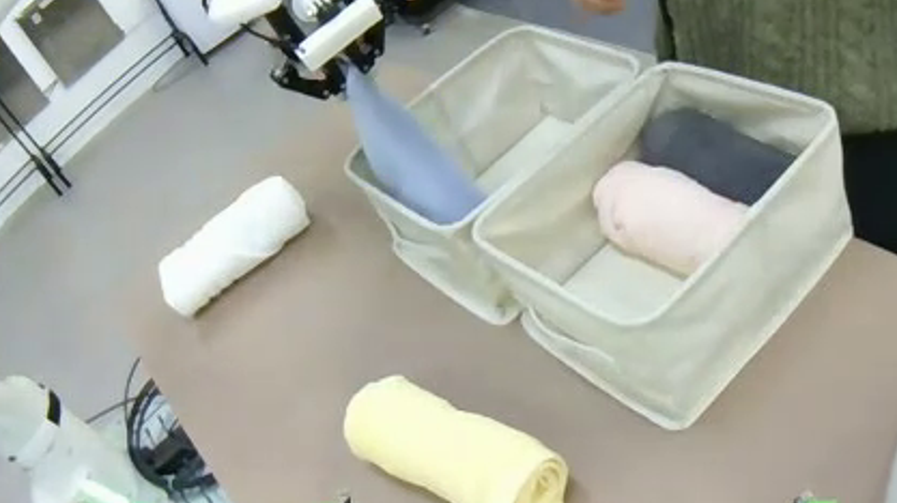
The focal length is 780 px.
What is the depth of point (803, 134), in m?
0.676
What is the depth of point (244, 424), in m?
0.818
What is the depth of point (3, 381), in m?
0.804
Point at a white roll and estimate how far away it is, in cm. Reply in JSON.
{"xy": [267, 216], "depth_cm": 95.0}
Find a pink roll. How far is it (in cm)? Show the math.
Pixel: (659, 216)
Endpoints: (641, 257), (683, 177)
Size in pixels = sqrt((683 - 641)^2 + (257 - 177)^2) = 90 px
Actual size ≈ 8.5 cm
Distance from the camera = focal length * actual size / size in pixels = 780 * 8.5 / 90 = 73.7 cm
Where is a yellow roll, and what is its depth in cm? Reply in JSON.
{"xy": [502, 478], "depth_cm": 57.7}
